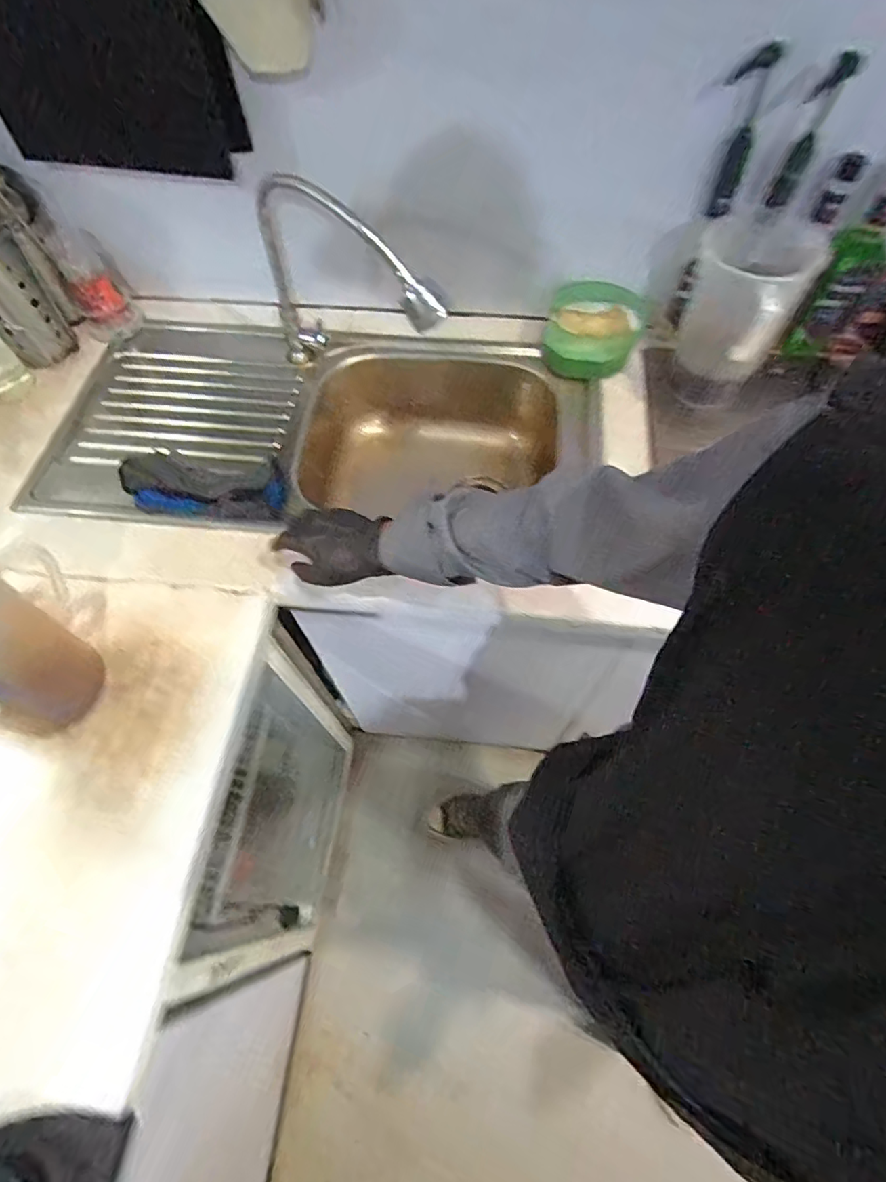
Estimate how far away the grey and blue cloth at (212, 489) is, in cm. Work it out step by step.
Edges: (119, 481), (287, 490)
Physical span ≈ 24.7 cm
Apparent span = √((287 − 119)² + (490 − 481)²) = 168 px
Focal length ≈ 540 px
Depth = focal length × physical span / apparent span = 540 × 24.7 / 168 = 79.4 cm
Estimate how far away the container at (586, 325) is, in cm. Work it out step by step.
Edges: (543, 330), (643, 329)
Physical span ≈ 16.8 cm
Apparent span = √((643 − 543)² + (330 − 329)²) = 100 px
Depth = focal length × physical span / apparent span = 540 × 16.8 / 100 = 90.7 cm
